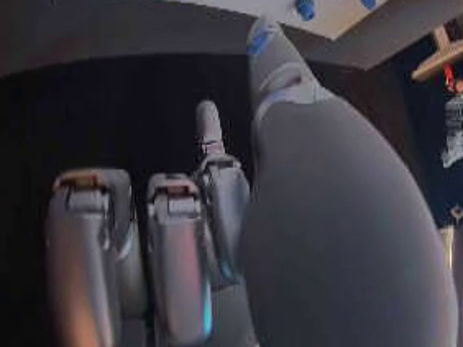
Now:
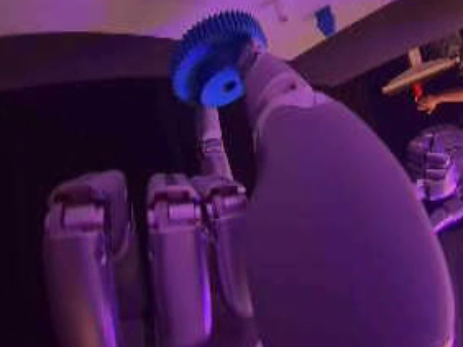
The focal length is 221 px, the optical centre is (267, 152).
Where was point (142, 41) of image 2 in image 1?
[227, 15]
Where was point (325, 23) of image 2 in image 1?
[367, 0]
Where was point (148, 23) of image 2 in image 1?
out of view
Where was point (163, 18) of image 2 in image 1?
out of view
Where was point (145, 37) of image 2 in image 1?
[231, 11]
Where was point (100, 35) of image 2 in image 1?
[199, 6]
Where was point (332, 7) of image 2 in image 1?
out of view
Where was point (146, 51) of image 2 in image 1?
[227, 26]
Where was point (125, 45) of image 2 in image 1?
[214, 18]
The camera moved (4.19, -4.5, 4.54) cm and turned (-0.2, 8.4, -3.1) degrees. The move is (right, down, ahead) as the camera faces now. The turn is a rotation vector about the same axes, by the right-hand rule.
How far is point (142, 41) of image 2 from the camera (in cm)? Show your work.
Same point in image 1: (227, 15)
Lens distortion: too large to triangulate
Depth ~ 17.0 cm
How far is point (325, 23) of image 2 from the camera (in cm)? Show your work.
Same point in image 1: (367, 0)
Lens distortion: too large to triangulate
Depth ~ 21.7 cm
